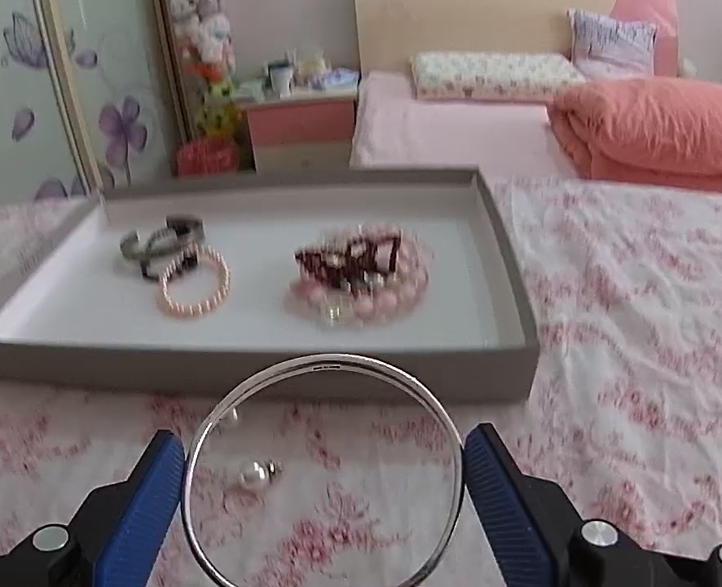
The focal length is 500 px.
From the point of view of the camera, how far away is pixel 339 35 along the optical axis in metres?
2.00

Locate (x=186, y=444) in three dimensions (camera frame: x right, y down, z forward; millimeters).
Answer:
(-80, 70, 215)

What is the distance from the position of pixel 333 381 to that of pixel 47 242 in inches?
10.34

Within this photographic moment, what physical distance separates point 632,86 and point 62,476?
137.6cm

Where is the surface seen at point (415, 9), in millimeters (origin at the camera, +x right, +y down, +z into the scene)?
(243, -1186, 1861)

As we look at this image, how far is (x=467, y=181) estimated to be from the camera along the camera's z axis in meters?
0.37

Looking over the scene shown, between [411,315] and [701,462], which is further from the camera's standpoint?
[411,315]

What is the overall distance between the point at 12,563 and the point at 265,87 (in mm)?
2123

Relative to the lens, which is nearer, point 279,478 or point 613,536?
point 613,536

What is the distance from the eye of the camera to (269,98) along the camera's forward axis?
1878 mm

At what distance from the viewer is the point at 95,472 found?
0.656ft

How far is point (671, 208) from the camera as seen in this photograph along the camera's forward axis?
0.38m

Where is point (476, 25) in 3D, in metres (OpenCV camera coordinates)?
(0.501, -1.127, 1.873)

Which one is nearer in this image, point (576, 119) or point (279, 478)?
point (279, 478)

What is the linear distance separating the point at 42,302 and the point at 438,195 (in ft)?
1.01

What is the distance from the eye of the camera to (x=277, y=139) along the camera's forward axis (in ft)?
6.39

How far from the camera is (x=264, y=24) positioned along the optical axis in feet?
6.50

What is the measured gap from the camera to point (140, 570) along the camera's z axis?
77 mm

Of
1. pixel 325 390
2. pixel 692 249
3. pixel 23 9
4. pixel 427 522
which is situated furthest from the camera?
pixel 23 9

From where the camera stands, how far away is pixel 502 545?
88mm

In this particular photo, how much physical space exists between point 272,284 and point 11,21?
56.55 inches

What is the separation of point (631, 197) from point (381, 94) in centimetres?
154.5

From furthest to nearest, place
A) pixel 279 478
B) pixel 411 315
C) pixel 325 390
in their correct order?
pixel 411 315
pixel 325 390
pixel 279 478
